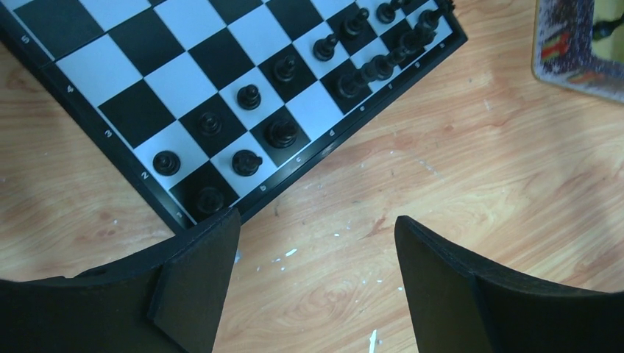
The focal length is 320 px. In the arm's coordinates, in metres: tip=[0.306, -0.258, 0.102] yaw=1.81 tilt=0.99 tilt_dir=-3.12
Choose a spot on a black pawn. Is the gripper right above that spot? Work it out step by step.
Black pawn: at (324, 51)
Going straight down, the gripper lands at: (279, 213)
Offset right in the image ≈ 0.022 m
Offset up in the image ≈ 0.115 m
Image right, in the arm's axes = (cos(yaw), sin(yaw)) = (cos(1.81), sin(1.81)) = (-0.237, 0.972)
Image up, in the arm's axes = (-sin(yaw), cos(yaw)) = (-0.972, -0.237)
Move = offset right × image right + offset up × image up = 0.022 × (-0.237, 0.972) + 0.115 × (-0.972, -0.237) = (-0.117, -0.006) m
Target = tip + move = (0.306, -0.258) + (-0.117, -0.006) = (0.189, -0.264) m
Distance to move = √((-0.117)² + (-0.006)²) = 0.117 m
Lined up (within 0.02 m)? 0.117 ≥ 0.02, so no
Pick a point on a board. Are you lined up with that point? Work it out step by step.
Board: at (148, 65)
Going straight down, the gripper lands at: (279, 213)
Offset right in the image ≈ -0.090 m
Offset up in the image ≈ 0.092 m
Image right, in the arm's axes = (cos(yaw), sin(yaw)) = (cos(1.81), sin(1.81)) = (-0.237, 0.972)
Image up, in the arm's axes = (-sin(yaw), cos(yaw)) = (-0.972, -0.237)
Move = offset right × image right + offset up × image up = -0.090 × (-0.237, 0.972) + 0.092 × (-0.972, -0.237) = (-0.068, -0.109) m
Target = tip + move = (0.306, -0.258) + (-0.068, -0.109) = (0.238, -0.367) m
Distance to move = √((-0.068)² + (-0.109)²) = 0.128 m
Lined up (within 0.02 m)? 0.128 ≥ 0.02, so no
